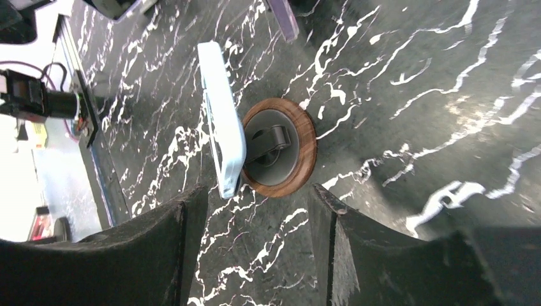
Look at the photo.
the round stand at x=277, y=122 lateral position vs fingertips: right 1.5 centimeters
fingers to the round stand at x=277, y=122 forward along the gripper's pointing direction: 10.6 centimeters
